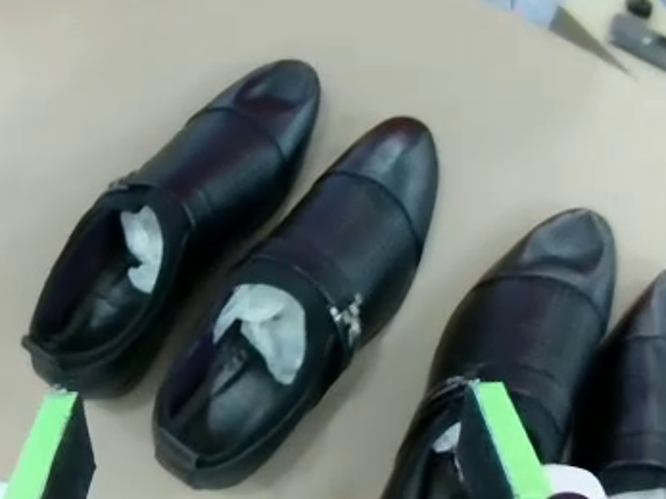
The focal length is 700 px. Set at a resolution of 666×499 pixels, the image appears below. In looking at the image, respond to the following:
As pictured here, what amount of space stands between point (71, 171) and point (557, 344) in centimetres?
35.6

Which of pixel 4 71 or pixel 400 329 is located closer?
pixel 400 329

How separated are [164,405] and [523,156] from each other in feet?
0.993

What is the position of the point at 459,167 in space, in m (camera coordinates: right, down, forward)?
(0.090, -0.057, 0.487)

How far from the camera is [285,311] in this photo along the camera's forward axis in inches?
15.77

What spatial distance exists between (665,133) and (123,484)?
1.528 ft

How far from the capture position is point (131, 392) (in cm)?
44.0

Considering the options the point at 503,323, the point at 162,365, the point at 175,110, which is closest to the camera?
the point at 503,323

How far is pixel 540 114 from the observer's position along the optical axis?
500mm

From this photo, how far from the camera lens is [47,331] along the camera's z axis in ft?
1.251

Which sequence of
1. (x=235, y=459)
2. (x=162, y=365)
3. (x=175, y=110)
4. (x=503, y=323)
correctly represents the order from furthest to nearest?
(x=175, y=110)
(x=162, y=365)
(x=503, y=323)
(x=235, y=459)

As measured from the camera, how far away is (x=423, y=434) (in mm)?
358

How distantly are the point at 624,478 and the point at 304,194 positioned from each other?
25.8cm

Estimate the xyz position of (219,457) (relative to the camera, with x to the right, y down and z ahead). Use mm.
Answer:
(-56, 107, 341)

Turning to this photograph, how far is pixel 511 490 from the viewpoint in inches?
4.12

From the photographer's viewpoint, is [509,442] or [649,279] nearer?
[509,442]

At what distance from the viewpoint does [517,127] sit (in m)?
0.496

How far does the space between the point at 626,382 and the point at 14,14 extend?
1.807 feet

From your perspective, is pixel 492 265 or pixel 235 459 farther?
pixel 492 265

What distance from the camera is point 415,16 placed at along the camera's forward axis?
52.5cm

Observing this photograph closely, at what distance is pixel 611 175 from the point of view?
1.591 feet

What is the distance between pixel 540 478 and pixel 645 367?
1.096 feet

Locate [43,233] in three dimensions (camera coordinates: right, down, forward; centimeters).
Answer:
(-20.8, -1.0, 47.3)
